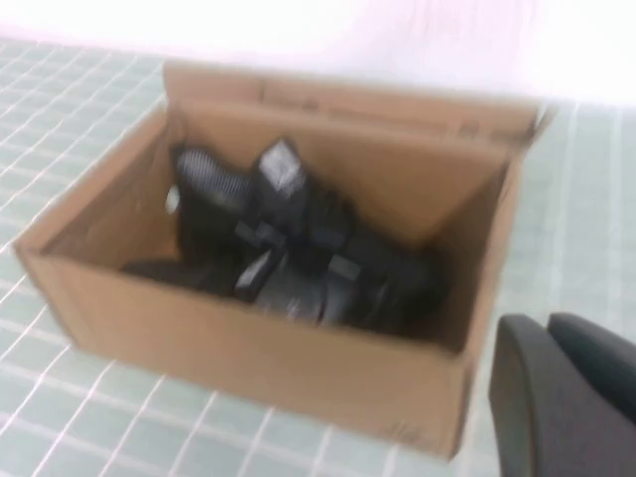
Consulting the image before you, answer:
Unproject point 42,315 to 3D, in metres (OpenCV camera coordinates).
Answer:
(-0.250, 0.059, 0.556)

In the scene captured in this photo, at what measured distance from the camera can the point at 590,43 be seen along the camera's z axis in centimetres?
67.2

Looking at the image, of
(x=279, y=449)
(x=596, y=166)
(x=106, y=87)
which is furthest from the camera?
(x=106, y=87)

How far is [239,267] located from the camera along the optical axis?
1.703ft

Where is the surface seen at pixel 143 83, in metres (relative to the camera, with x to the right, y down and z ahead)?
(-0.240, -0.234, 0.847)

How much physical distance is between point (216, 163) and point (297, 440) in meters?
0.255

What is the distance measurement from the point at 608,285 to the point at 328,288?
247 millimetres

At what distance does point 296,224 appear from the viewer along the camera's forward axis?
19.96 inches

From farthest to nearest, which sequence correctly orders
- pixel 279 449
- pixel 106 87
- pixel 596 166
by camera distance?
pixel 106 87 > pixel 596 166 > pixel 279 449

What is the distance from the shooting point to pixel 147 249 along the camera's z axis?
0.577 metres

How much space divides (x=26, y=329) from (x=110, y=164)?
171 mm

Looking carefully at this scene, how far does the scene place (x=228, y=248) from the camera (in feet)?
1.726

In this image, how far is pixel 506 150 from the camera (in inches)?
18.80

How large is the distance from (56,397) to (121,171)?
19.3cm

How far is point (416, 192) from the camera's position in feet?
1.711

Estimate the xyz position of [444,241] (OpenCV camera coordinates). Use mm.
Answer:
(116, -8, 544)

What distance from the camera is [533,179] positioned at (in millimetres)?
637

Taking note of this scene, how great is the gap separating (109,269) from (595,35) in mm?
564

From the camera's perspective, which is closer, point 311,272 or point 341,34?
point 311,272

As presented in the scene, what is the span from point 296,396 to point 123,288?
0.457 feet

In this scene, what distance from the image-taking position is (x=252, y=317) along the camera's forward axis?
366 mm

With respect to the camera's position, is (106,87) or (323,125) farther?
(106,87)
